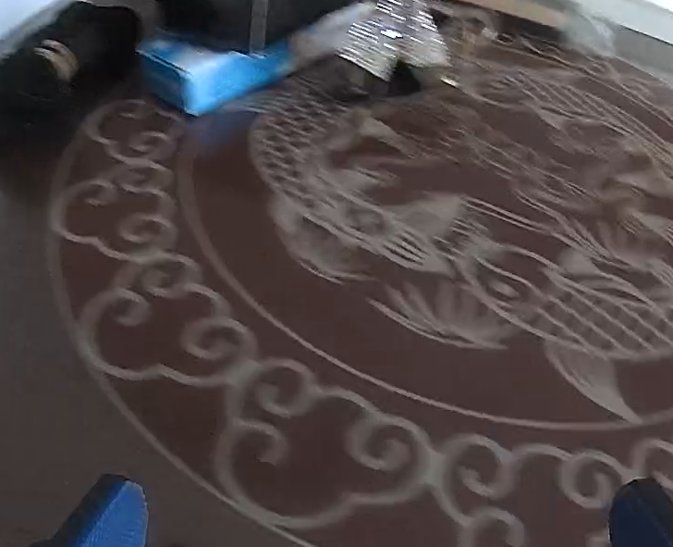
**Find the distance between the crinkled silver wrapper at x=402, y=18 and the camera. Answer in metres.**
~0.225 metres.

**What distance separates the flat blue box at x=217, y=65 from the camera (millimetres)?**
~232 millimetres.

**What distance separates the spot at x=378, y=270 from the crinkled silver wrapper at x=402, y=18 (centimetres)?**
~11.6 centimetres.

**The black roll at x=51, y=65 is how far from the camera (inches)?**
~8.7 inches.

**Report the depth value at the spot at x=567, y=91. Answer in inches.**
~10.9 inches.

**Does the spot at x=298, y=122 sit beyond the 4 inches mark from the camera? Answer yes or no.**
Yes.

